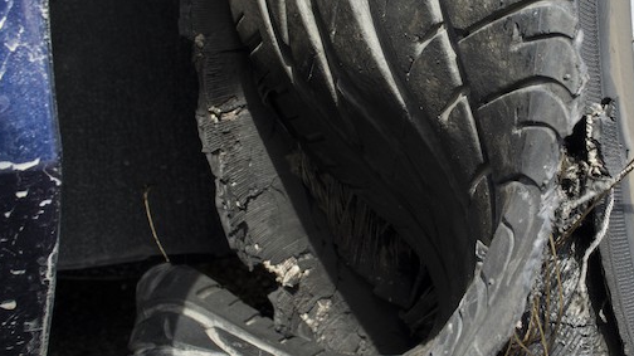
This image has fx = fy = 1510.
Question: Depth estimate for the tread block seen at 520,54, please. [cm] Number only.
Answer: 49.7

